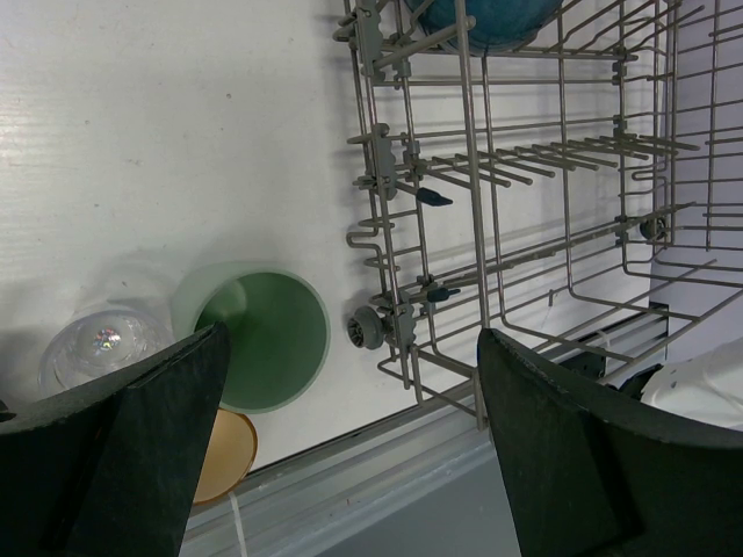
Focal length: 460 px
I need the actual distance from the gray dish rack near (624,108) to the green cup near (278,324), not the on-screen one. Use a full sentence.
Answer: The 3D distance between the gray dish rack near (624,108) and the green cup near (278,324) comes to 470 mm.
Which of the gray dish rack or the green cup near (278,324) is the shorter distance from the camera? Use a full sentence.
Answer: Of the gray dish rack and the green cup near (278,324), the one in front from the camera's view is the green cup.
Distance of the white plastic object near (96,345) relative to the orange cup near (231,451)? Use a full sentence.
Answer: A string stretched from the orange cup near (231,451) to the white plastic object near (96,345) would measure 108 mm.
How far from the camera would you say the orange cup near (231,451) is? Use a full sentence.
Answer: The orange cup near (231,451) lies at roughly 291 mm from the camera.
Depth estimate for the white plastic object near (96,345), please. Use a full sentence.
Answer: Looking through the camera, the white plastic object near (96,345) is about 281 mm away.
